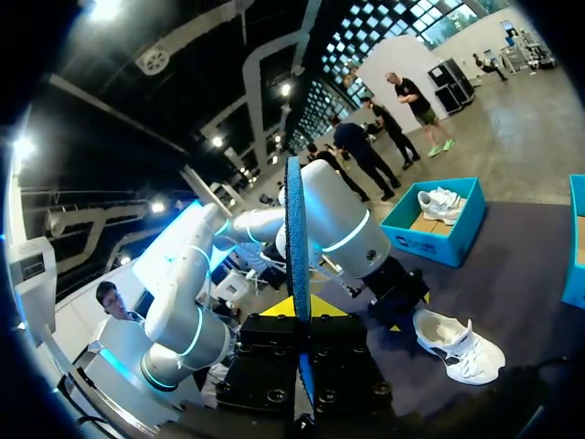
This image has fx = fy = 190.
1. Could you estimate how far pixel (x=377, y=142) is from the camera, in m?
6.21
2. Would you say pixel (x=347, y=270) or pixel (x=243, y=117) is farther from the camera?
pixel (x=243, y=117)
3. Which is nearer to us in this shot, pixel (x=308, y=71) or pixel (x=452, y=123)?
pixel (x=452, y=123)
4. What's the depth to pixel (x=252, y=171), in m?
6.51
5. Please tell me the depth of pixel (x=301, y=133) as seen from the camera. Give it in m.
6.56
